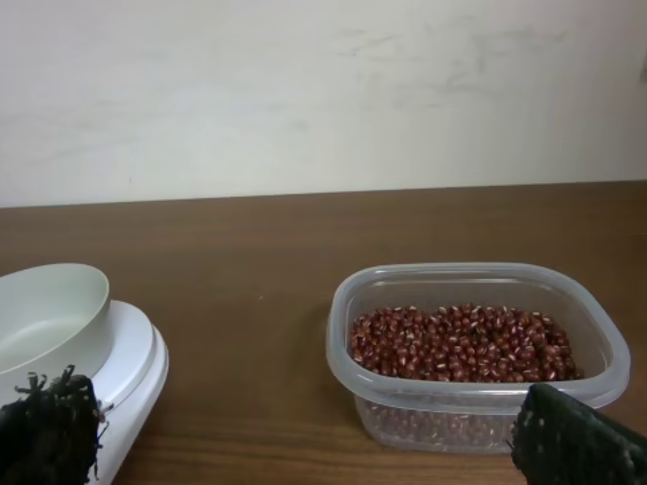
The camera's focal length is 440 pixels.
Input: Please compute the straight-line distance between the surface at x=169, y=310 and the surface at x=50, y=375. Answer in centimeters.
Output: 16.3 centimeters.
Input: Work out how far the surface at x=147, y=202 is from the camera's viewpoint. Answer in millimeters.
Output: 645 millimeters.
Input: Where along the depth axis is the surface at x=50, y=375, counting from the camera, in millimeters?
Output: 251 millimeters.
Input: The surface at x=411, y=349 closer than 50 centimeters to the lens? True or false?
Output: True.
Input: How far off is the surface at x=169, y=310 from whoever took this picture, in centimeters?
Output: 41.3 centimeters.
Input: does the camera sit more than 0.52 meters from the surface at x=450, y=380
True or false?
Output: False.
